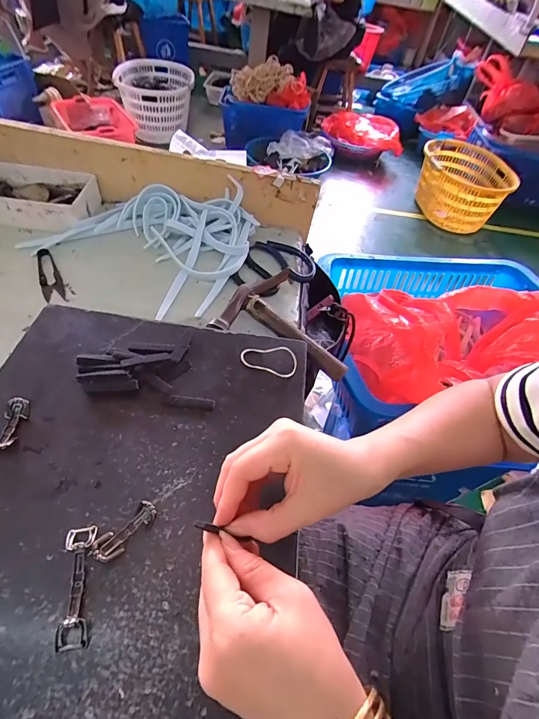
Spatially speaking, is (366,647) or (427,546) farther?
(427,546)

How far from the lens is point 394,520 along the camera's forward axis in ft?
1.399

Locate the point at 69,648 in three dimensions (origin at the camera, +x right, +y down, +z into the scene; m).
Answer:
(-0.128, 0.184, 0.233)

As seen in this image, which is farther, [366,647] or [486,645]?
[366,647]

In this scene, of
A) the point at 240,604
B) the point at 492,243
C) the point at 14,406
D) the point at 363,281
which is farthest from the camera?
the point at 492,243

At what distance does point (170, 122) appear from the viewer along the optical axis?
7.819ft

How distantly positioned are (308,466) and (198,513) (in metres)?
0.112

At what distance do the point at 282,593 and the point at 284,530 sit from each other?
39 millimetres

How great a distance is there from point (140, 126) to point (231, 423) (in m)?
2.696

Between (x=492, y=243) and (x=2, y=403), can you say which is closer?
(x=2, y=403)

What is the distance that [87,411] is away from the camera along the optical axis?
338 mm

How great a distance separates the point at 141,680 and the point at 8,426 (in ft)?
0.730

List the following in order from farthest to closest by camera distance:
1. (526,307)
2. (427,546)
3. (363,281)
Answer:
(363,281)
(526,307)
(427,546)

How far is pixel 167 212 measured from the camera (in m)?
0.583

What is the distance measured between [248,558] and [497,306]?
27.33 inches

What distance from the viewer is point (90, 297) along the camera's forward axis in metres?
0.470

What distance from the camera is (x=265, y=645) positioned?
0.176 meters

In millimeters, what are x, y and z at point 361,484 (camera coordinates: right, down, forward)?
(64, 86, 253)

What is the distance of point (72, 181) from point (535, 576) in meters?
0.716

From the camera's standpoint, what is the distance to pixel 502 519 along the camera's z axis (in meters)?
0.251

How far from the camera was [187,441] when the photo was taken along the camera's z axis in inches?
13.01

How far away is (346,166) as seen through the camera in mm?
2444

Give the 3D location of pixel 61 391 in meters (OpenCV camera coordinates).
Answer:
(-0.196, 0.030, 0.344)
